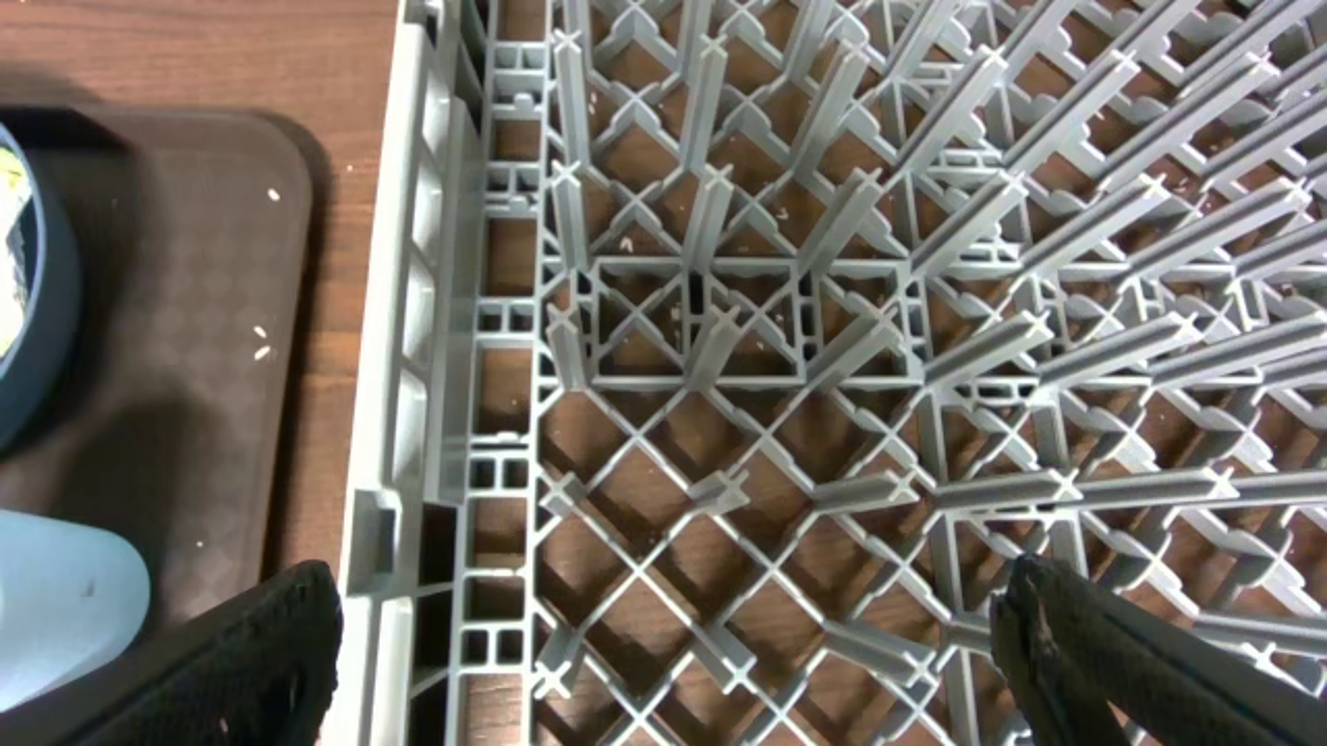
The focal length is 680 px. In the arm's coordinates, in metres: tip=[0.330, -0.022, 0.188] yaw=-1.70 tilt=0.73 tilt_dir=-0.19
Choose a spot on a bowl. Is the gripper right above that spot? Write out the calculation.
Bowl: at (34, 359)
Spot straight below the gripper: (632, 590)
Offset right in the picture ≈ -0.228 m
Offset up in the picture ≈ 0.081 m
Picture right, in the arm's axes = (cos(yaw), sin(yaw)) = (cos(-1.70), sin(-1.70)) = (-0.129, -0.992)
Picture up, in the arm's axes = (-sin(yaw), cos(yaw)) = (0.992, -0.129)
Move = offset right * picture right + offset up * picture up = -0.228 * (-0.129, -0.992) + 0.081 * (0.992, -0.129) = (0.110, 0.216) m
New position = tip + move = (0.330, -0.022) + (0.110, 0.216) = (0.440, 0.194) m
Distance to move = sqrt(0.110^2 + 0.216^2) = 0.242 m
Lined up (within 0.02 m)? 0.242 >= 0.02, so no
